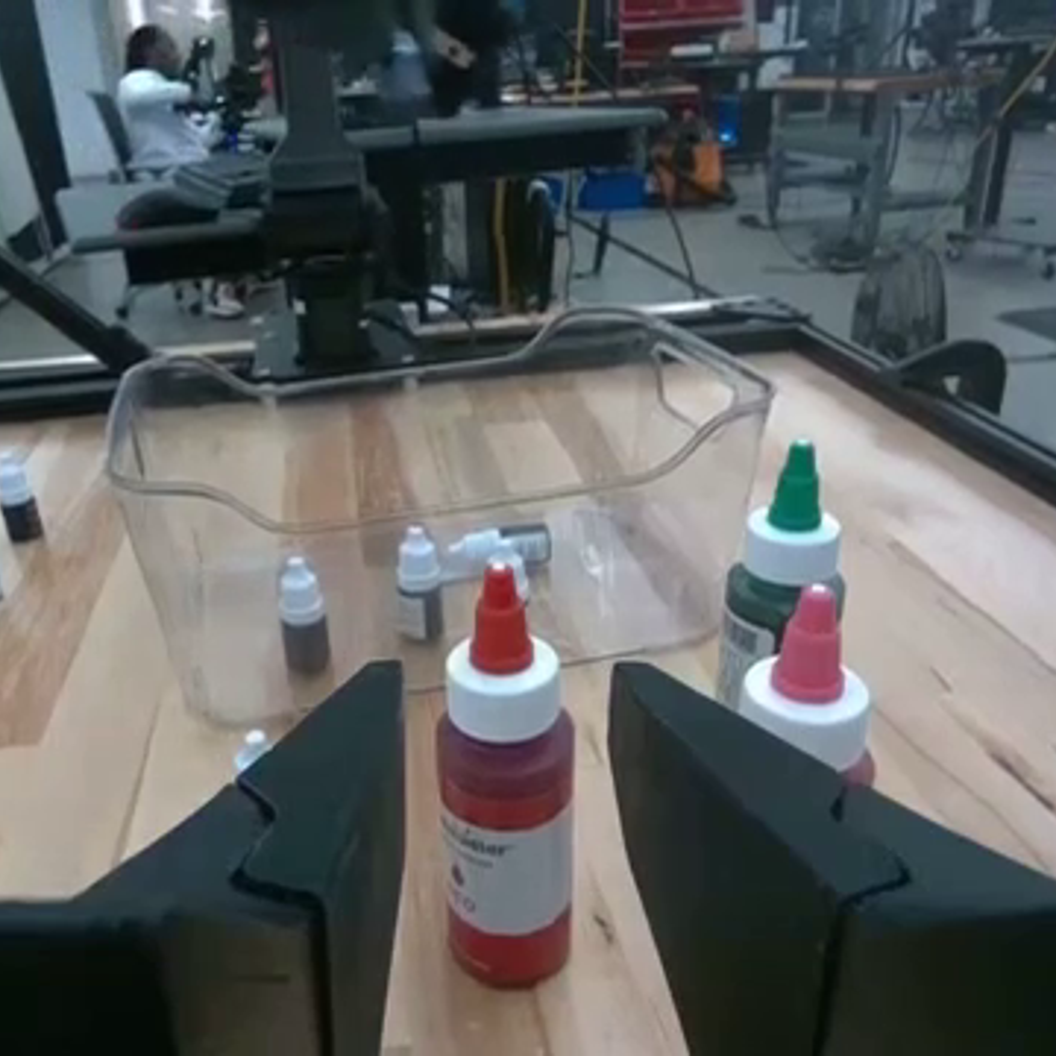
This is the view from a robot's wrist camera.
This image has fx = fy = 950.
Q1. right or left: where does the red-capped bottle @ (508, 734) have to go to get to the cap @ (300, 591)?
A1. left

Q2. Assess: is the red-capped bottle narrow enough for a finger spread of 6.2 cm? True or false?
A2. True

